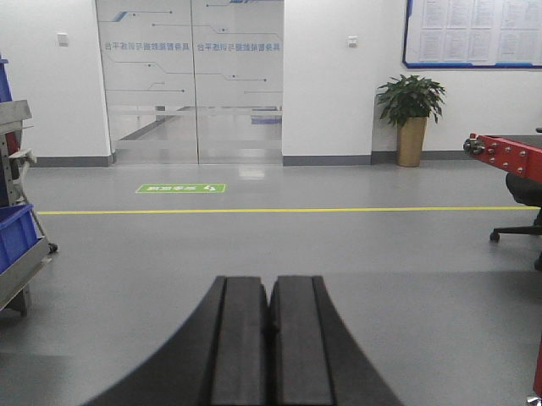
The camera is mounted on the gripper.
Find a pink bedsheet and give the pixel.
Not in the image.

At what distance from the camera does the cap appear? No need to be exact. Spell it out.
Not found.

